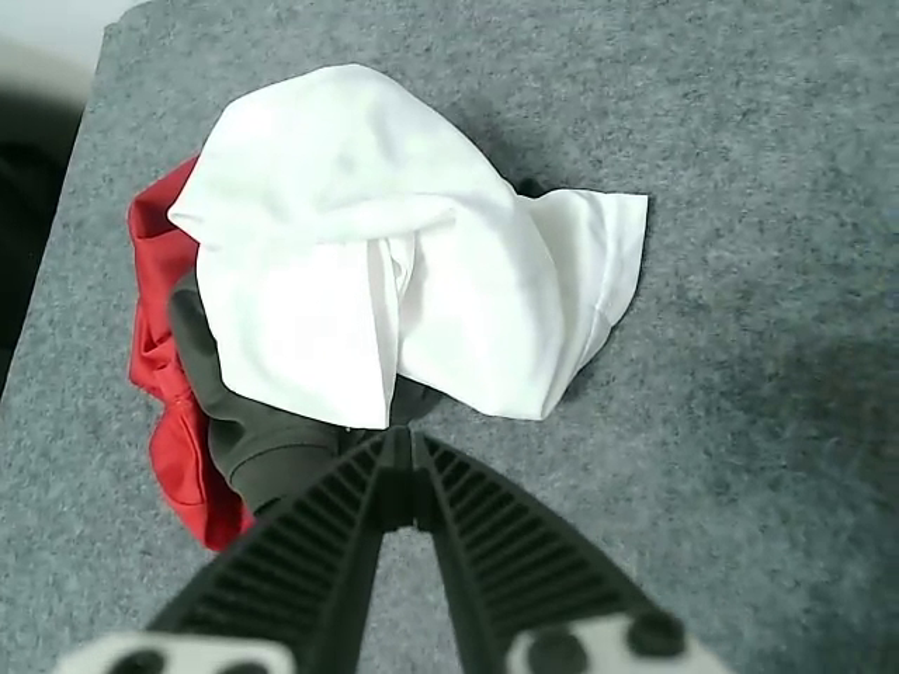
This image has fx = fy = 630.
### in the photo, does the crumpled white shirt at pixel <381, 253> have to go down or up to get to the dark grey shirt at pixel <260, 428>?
down

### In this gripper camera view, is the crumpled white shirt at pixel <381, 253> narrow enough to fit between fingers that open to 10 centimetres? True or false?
False

